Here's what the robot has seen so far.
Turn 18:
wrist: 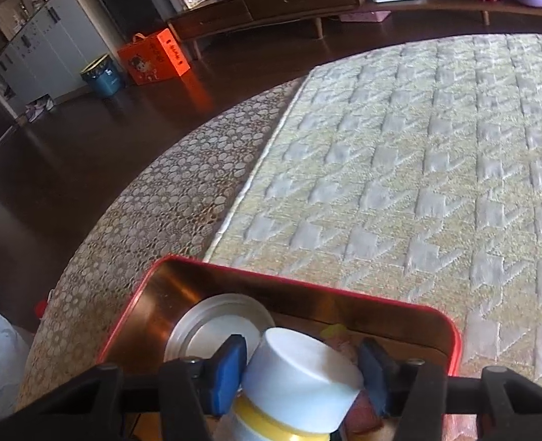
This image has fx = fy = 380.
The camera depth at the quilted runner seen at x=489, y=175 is 0.24 m.
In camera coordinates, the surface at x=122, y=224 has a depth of 0.41 m.
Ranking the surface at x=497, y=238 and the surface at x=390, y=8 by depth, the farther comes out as the surface at x=390, y=8.
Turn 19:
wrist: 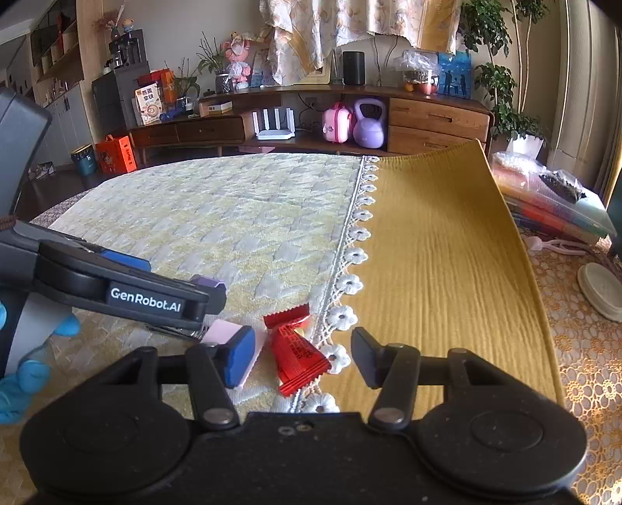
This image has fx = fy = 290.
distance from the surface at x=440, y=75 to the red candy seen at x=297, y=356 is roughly 1.65 m
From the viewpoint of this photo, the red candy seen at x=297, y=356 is 0.16 m away.
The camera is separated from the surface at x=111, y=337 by 0.19 m.
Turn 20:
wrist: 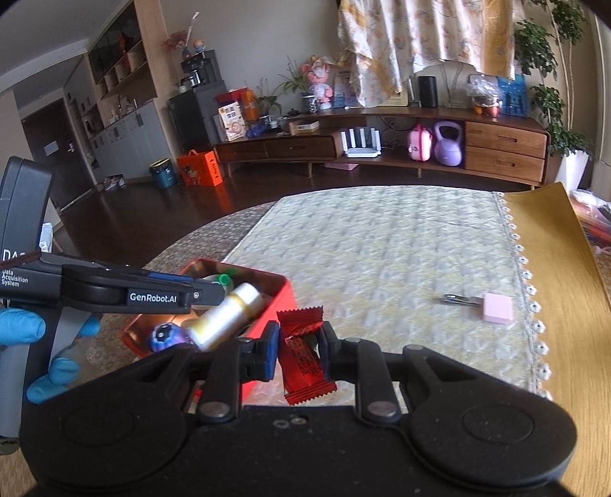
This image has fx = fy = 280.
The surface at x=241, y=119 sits 2.20 m from the camera.
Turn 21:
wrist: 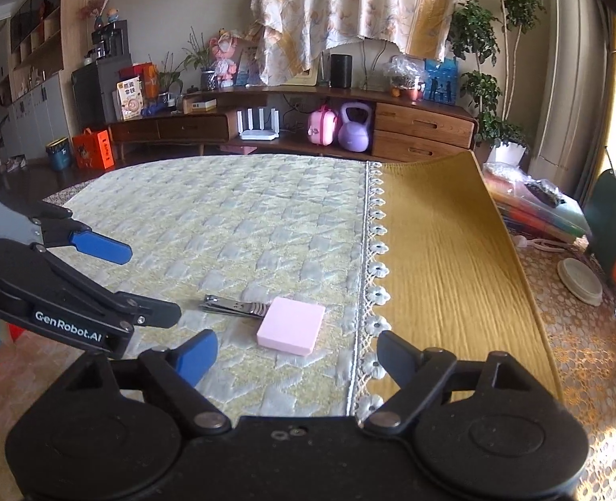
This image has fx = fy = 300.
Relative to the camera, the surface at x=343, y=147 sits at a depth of 1.53 m.
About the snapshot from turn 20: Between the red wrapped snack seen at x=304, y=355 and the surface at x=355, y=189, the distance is 0.58 m.
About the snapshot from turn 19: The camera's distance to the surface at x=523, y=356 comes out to 0.16 m.
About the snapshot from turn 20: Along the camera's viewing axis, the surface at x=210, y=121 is 2.20 m out.
